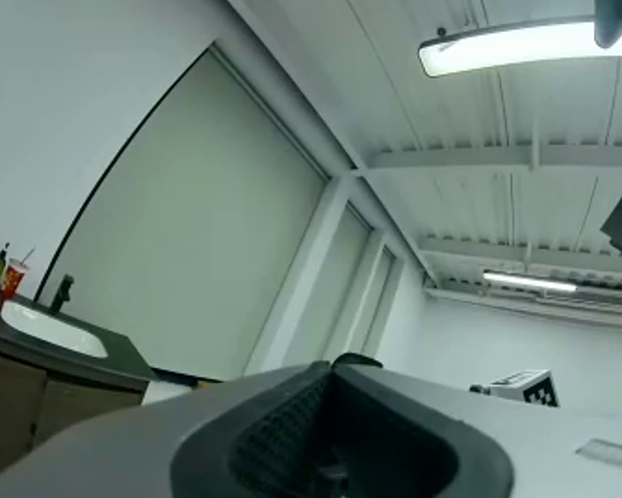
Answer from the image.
<question>What distance separates the point at column 175, row 216 from the camera?</question>
<answer>~1.59 m</answer>
<question>If you measured from the camera, how much farther would the point at column 496, row 361 be than the point at column 541, row 30?</question>
<answer>~2.64 m</answer>
<question>Next: the point at column 175, row 262 or the point at column 249, row 298, which is closer to the camera?</question>
<answer>The point at column 175, row 262</answer>
<question>Can you tell me which is farther away, the point at column 561, row 233 or the point at column 478, row 12?</question>
<answer>The point at column 561, row 233</answer>
